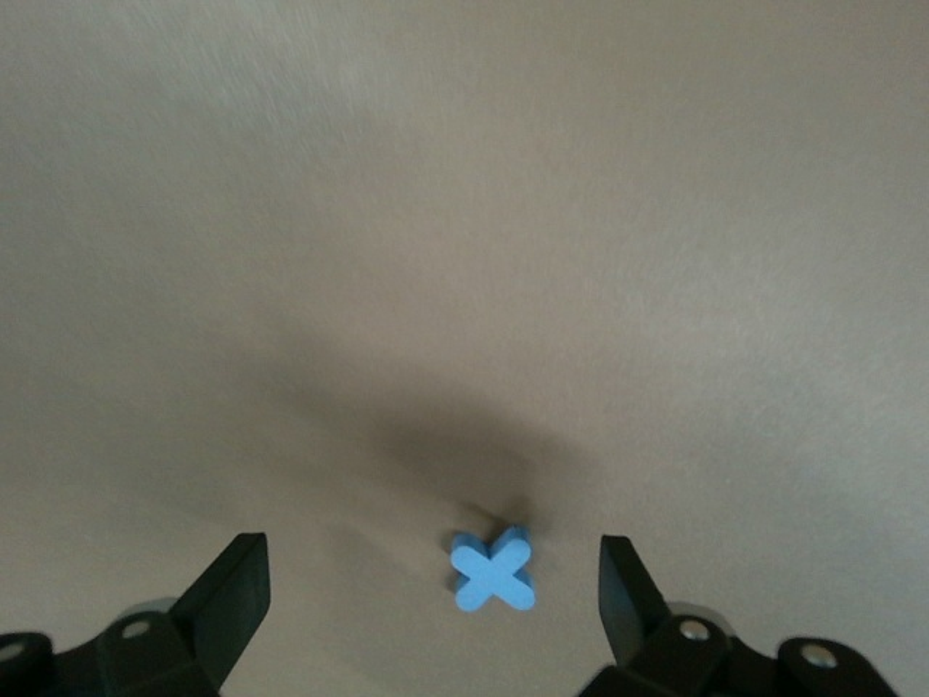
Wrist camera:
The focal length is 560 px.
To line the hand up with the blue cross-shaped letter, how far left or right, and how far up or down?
Right: 1.7 cm and down: 0.3 cm
